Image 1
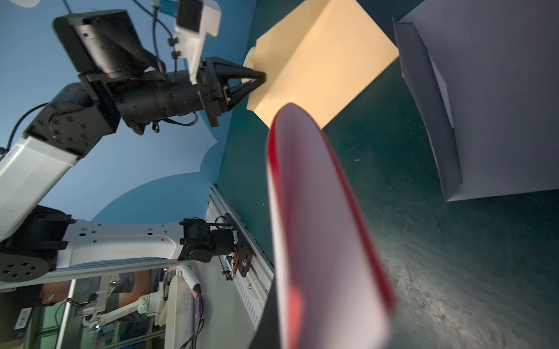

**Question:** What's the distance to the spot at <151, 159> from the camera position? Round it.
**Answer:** 67 cm.

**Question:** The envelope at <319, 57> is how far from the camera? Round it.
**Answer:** 28 cm.

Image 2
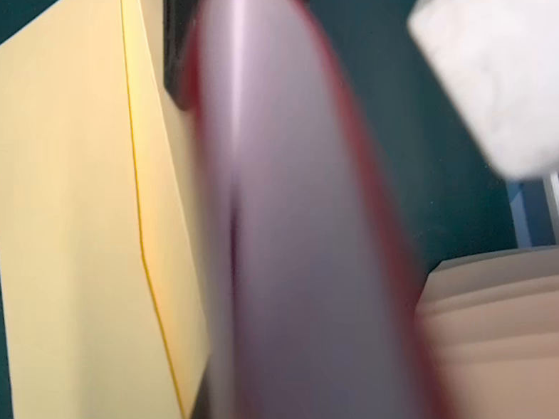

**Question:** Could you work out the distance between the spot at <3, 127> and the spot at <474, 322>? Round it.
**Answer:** 39 cm.

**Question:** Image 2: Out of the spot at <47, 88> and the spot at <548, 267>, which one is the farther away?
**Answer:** The spot at <548, 267>.

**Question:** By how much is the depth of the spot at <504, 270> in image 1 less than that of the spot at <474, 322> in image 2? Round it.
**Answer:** 28 cm.

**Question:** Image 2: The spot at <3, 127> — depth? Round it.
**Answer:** 25 cm.

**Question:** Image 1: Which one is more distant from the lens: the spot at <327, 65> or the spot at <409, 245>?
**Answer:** The spot at <327, 65>.

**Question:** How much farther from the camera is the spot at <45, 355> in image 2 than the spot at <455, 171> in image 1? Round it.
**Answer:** 5 cm.

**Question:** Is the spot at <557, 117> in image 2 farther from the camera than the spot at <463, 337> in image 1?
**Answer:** No.

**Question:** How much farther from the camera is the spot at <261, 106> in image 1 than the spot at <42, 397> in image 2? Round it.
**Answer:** 9 cm.

